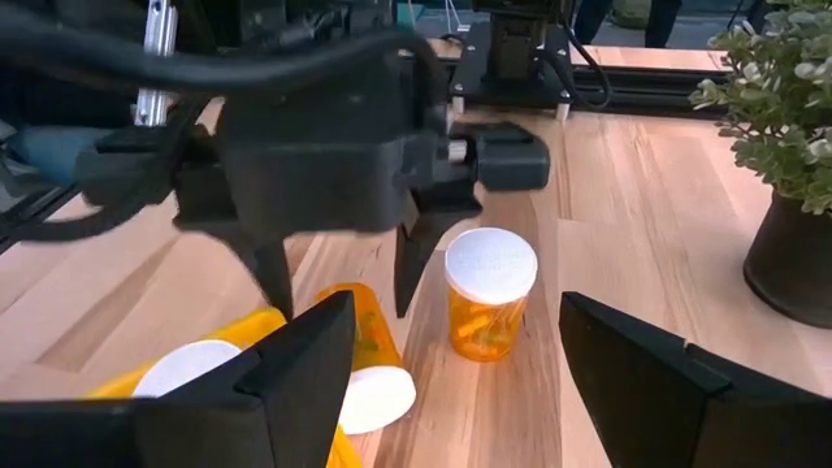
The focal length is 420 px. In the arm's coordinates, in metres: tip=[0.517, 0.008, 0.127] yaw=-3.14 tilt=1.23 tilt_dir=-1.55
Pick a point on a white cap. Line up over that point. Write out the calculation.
White cap: pixel (489, 255)
Spot straight below the gripper: below the image
Gap right in the image ~ 0.018 m
Gap up in the image ~ 0.081 m
Image right, in the arm's axes = (cos(yaw), sin(yaw)) = (cos(-3.14), sin(-3.14)) = (-1.000, -0.002)
Image up, in the arm's axes = (-sin(yaw), cos(yaw)) = (0.002, -1.000)
Move = gap right * image right + gap up * image up = 0.018 * (-1.000, -0.002) + 0.081 * (0.002, -1.000) = (-0.018, -0.081) m
Target = tip + move = (0.517, 0.008) + (-0.018, -0.081) = (0.499, -0.073) m
Length of the move = sqrt((-0.018)**2 + (-0.081)**2) = 0.083 m
Lined up before the move (within 0.02 m)? 0.083 >= 0.02, so no
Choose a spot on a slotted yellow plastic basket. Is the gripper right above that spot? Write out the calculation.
Slotted yellow plastic basket: pixel (264, 320)
Spot straight below the gripper: below the image
Gap right in the image ~ -0.088 m
Gap up in the image ~ 0.052 m
Image right, in the arm's axes = (cos(yaw), sin(yaw)) = (cos(-3.14), sin(-3.14)) = (-1.000, -0.002)
Image up, in the arm's axes = (-sin(yaw), cos(yaw)) = (0.002, -1.000)
Move = gap right * image right + gap up * image up = -0.088 * (-1.000, -0.002) + 0.052 * (0.002, -1.000) = (0.088, -0.052) m
Target = tip + move = (0.517, 0.008) + (0.088, -0.052) = (0.605, -0.044) m
Length of the move = sqrt(0.088**2 + (-0.052)**2) = 0.102 m
Lined up (within 0.02 m)? 0.102 >= 0.02, so no
